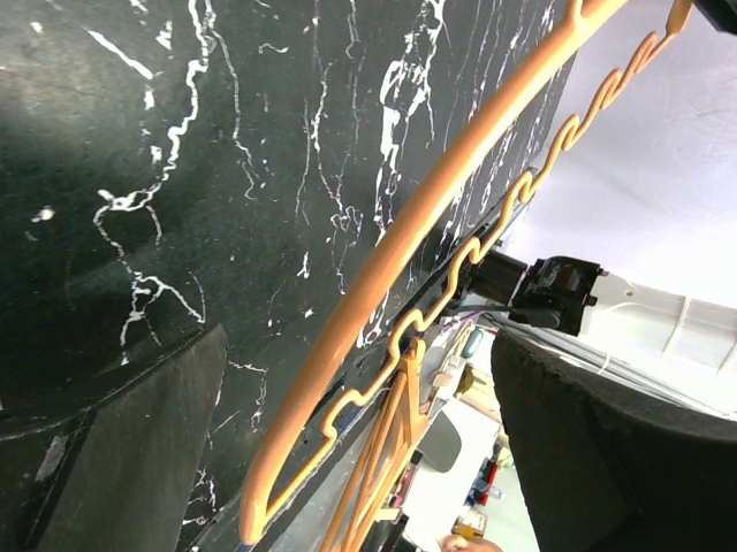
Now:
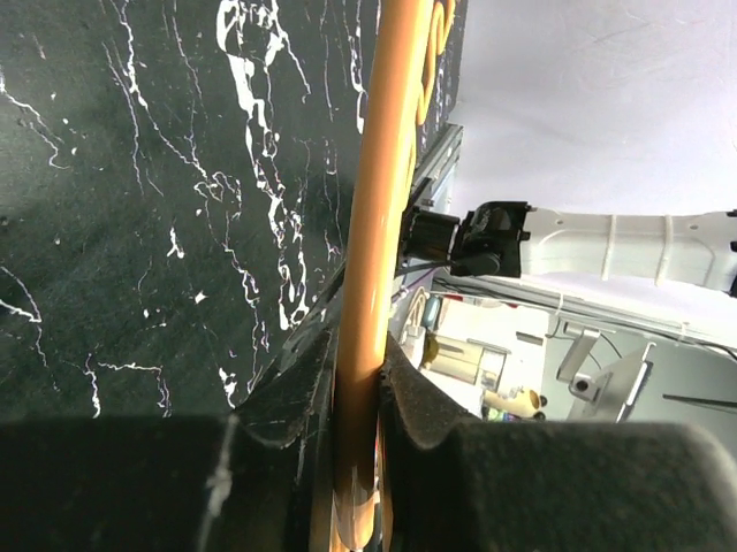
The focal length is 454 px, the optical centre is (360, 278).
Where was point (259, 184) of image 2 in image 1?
[376, 218]
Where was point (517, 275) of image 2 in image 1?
[574, 333]
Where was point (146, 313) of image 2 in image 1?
[270, 323]
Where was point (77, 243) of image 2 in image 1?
[244, 260]
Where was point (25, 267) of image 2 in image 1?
[207, 277]
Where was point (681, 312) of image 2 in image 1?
[731, 399]
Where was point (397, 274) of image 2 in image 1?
[458, 308]
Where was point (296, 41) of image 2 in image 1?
[435, 95]
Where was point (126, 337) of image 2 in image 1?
[251, 341]
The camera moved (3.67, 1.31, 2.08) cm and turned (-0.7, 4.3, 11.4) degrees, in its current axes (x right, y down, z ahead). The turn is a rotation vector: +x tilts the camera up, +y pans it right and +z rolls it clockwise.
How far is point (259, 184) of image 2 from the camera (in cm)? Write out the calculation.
Same point in image 1: (376, 218)
Lens distortion: small
Without the rotation = (376, 218) rotated by (0.7, -4.3, -11.4) degrees = (329, 214)
Disparity in x = 329 - 259 = 70 px
Pixels from centre = 329 - 360 = -31 px
Depth = (focal length × move right - pixels from centre × move ahead) / disparity = (454 × 3.67 - (-31) × 2.08) / 70 = (1666.18 - (-64.48)) / 70 = 1730.66 / 70 = 24.7 cm
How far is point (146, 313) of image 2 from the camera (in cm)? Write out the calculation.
Same point in image 1: (270, 323)
Lens distortion: small
Without the rotation = (270, 323) rotated by (0.7, -4.3, -11.4) degrees = (245, 339)
Disparity in x = 245 - 146 = 99 px
Pixels from centre = 245 - 360 = -115 px
Depth = (focal length × move right - pixels from centre × move ahead) / disparity = (454 × 3.67 - (-115) × 2.08) / 99 = (1666.18 - (-239.2)) / 99 = 1905.38 / 99 = 19.2 cm
